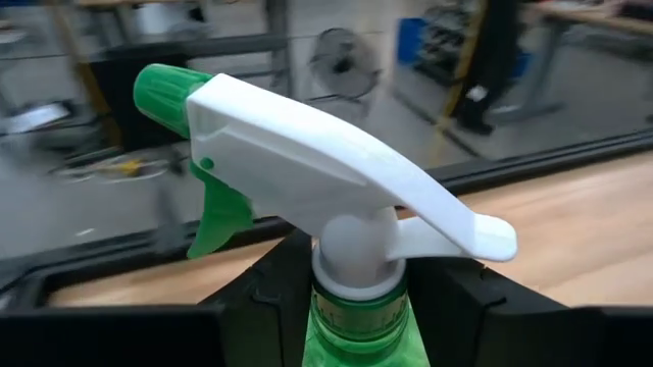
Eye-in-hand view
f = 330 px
Query: Quick one: gripper-relative move to the green nozzle cap at <166, 83>, all three components?
Result: left 1.9 inches, up 2.0 inches, back 0.7 inches
